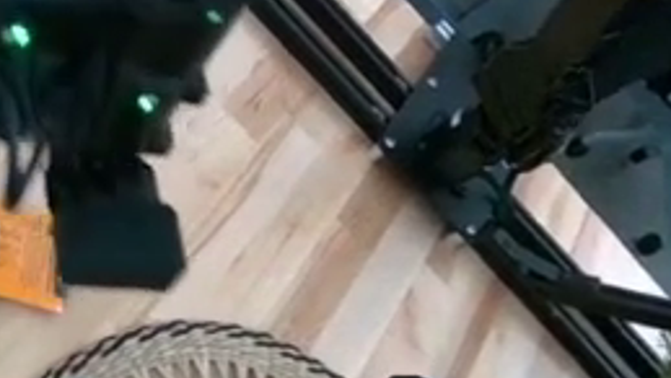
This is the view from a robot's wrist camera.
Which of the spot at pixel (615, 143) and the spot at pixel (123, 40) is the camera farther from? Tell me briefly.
The spot at pixel (615, 143), I'd say.
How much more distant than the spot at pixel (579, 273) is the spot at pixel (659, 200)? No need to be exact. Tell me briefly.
Just about 207 cm.
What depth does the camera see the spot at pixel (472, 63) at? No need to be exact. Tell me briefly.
88 cm.
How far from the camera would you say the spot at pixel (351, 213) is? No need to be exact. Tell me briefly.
The spot at pixel (351, 213) sits about 73 cm away.
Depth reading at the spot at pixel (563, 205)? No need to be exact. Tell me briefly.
Roughly 94 cm from the viewpoint.
